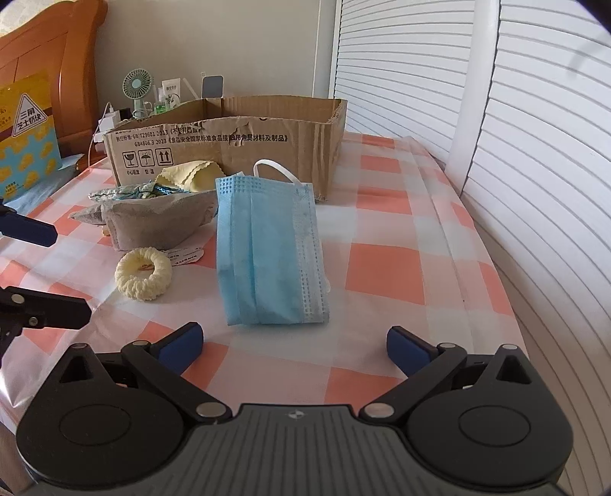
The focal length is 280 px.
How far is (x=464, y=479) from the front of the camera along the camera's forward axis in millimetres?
32

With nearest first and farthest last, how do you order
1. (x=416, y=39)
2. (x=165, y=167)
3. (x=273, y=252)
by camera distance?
1. (x=273, y=252)
2. (x=165, y=167)
3. (x=416, y=39)

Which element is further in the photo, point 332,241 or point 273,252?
point 332,241

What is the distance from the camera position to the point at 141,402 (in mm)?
52

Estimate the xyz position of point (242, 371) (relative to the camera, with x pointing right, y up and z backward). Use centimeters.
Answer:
(-2.8, -5.6, -13.5)

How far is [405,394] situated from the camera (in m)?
0.06

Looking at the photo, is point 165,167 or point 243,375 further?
point 165,167

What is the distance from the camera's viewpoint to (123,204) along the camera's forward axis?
0.532 feet

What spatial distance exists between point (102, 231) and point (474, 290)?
1.048 feet

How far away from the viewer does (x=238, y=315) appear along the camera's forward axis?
5.95 inches

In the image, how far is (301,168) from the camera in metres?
0.24

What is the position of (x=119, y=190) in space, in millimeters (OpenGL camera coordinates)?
(-171, 68, -228)

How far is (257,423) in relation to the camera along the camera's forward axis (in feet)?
0.17

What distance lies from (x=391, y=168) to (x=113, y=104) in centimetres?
105.4

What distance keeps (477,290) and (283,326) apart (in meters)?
0.14

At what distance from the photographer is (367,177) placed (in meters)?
0.33

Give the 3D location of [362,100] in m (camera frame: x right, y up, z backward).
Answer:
(0.186, 0.470, -0.721)

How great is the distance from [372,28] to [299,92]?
440mm

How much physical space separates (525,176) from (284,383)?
34.1 cm

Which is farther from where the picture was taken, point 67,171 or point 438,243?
point 67,171

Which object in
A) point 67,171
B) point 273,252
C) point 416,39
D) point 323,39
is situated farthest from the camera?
point 323,39

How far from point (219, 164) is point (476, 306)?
248 mm

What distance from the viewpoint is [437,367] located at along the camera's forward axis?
0.07 meters
